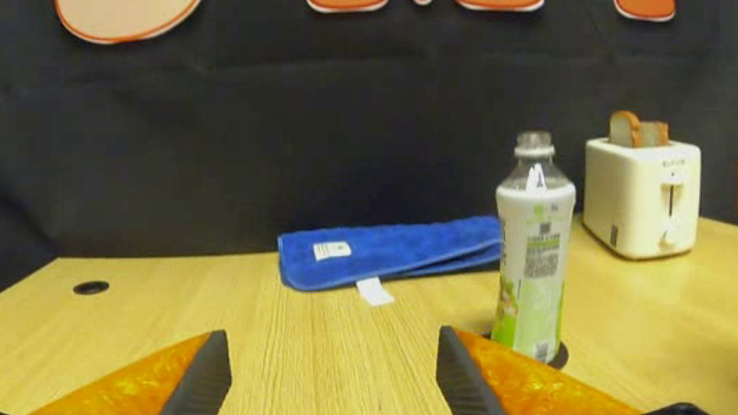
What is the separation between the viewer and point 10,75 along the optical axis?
21.33 inches

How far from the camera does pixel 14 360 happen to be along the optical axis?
0.35 metres

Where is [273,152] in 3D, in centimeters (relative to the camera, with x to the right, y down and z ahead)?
(-14.7, -9.4, 66.4)

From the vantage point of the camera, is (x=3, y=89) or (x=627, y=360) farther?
(x=3, y=89)

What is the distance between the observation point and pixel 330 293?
23.35 inches

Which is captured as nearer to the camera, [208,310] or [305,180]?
[208,310]

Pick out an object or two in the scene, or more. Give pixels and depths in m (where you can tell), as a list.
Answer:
- uncapped water bottle [533, 255]
- wooden table [327, 339]: 0.473 m
- white toaster [640, 198]: 0.516 m
- folded blue towel [389, 252]: 0.654 m
- dark round coaster [558, 357]: 0.382 m

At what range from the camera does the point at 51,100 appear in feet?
1.89

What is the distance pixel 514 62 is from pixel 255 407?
2.084ft

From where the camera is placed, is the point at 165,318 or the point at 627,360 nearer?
the point at 627,360

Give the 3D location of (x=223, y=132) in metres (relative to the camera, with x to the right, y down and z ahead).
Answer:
(-0.223, -0.129, 0.643)

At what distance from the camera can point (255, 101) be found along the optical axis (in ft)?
2.07

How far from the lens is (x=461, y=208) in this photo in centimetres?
73.3

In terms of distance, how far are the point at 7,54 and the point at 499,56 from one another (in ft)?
2.74

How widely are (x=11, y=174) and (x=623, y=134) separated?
1.00 m

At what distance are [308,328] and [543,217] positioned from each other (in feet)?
1.03

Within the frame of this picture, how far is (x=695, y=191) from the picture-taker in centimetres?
49.4

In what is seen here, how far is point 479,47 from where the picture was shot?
24.76 inches
